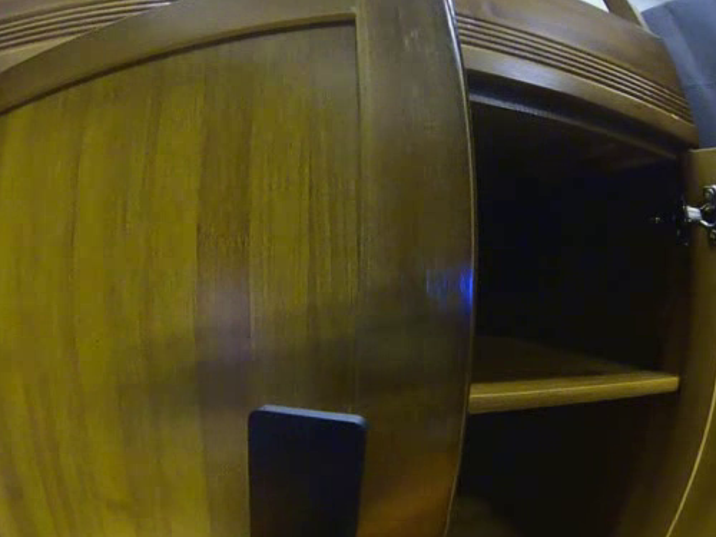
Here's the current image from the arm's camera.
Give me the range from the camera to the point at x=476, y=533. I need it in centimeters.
I'd estimate 45.3 centimeters.

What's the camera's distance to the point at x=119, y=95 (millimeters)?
158 millimeters.

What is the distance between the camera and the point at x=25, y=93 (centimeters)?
Its depth is about 16.3 centimeters.

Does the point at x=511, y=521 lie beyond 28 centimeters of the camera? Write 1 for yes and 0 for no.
1

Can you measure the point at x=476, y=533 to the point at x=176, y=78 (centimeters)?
Looks like 57.4 centimeters.

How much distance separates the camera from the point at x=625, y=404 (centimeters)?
It's 35.9 centimeters away.

